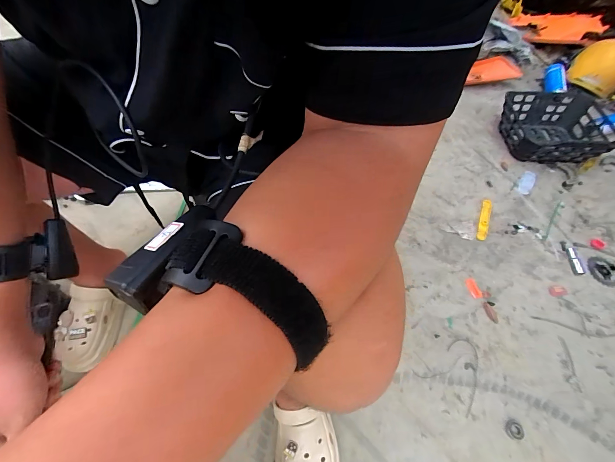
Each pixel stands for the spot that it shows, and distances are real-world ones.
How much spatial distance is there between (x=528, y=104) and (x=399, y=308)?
45.09 inches

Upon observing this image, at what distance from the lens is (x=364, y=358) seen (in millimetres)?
193

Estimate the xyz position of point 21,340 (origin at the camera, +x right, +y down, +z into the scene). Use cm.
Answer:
(-29.3, 11.2, 30.3)

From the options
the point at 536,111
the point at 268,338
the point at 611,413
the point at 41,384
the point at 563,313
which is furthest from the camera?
the point at 536,111

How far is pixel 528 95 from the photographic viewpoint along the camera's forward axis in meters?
0.987

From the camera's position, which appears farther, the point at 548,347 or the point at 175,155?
the point at 548,347

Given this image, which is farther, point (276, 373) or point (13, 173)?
point (13, 173)

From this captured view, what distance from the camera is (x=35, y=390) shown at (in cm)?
30.8

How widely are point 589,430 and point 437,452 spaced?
1.107 ft

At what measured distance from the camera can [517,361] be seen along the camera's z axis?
0.695m

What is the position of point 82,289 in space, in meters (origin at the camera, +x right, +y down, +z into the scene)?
(-0.487, 0.126, 0.640)

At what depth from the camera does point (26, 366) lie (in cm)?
30.2

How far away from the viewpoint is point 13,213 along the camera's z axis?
29.5cm

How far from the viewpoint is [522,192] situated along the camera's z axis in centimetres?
91.3

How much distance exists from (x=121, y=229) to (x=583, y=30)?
1879 mm

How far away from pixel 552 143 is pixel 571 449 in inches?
33.18

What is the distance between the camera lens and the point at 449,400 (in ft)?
2.134

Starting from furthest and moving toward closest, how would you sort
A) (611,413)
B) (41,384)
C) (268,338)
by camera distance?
1. (611,413)
2. (41,384)
3. (268,338)

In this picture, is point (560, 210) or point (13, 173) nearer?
point (13, 173)

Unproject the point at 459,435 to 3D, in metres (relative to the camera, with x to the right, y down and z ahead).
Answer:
(0.316, 0.427, 0.617)

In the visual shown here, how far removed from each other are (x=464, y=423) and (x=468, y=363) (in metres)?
0.123

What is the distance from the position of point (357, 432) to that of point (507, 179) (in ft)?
2.852

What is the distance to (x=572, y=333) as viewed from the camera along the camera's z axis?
0.730 m
